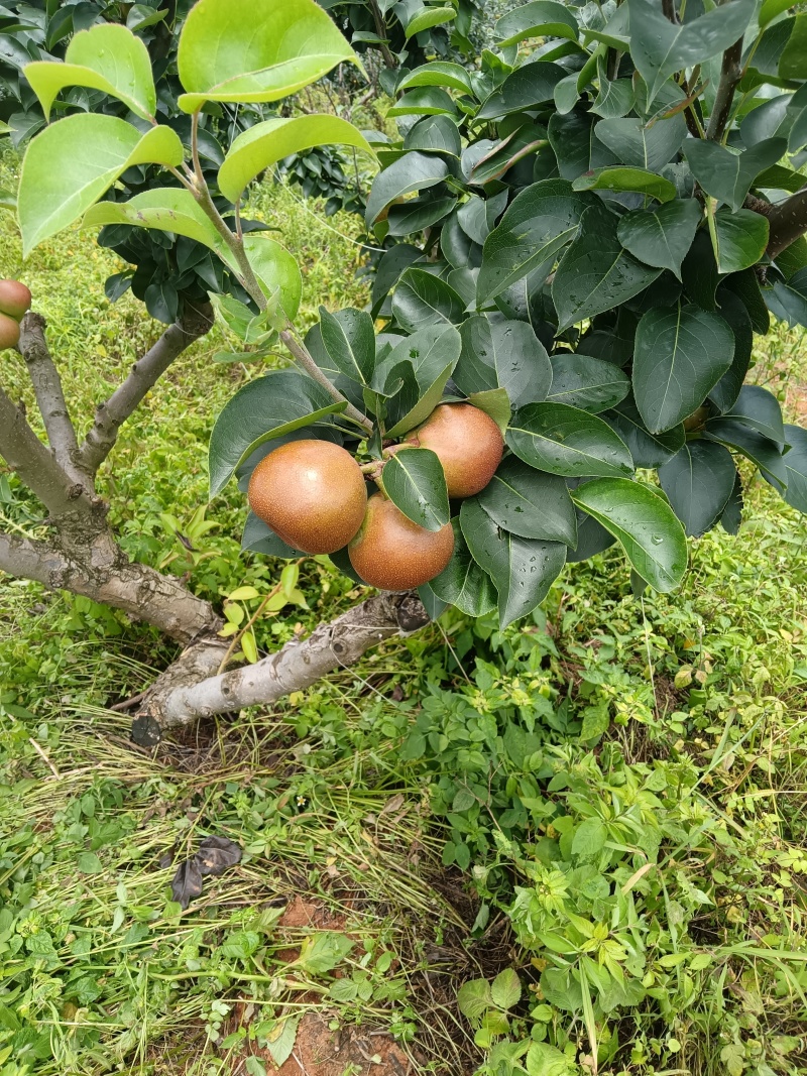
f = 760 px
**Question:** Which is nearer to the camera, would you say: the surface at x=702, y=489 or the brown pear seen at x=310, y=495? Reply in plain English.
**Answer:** the brown pear seen at x=310, y=495

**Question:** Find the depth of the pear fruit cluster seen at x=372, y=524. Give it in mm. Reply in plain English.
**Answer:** Maybe 554 millimetres.

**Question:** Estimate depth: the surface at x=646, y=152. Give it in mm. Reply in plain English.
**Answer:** 542 millimetres or so.

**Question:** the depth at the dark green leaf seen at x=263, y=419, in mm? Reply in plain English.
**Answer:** 561 millimetres, roughly.

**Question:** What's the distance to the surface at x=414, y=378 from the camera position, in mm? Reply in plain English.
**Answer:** Estimated at 541 millimetres.

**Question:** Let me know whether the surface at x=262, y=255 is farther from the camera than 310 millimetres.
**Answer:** Yes.

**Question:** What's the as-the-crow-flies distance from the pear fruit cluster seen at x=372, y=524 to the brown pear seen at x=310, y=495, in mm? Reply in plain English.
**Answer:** That's roughly 64 millimetres.

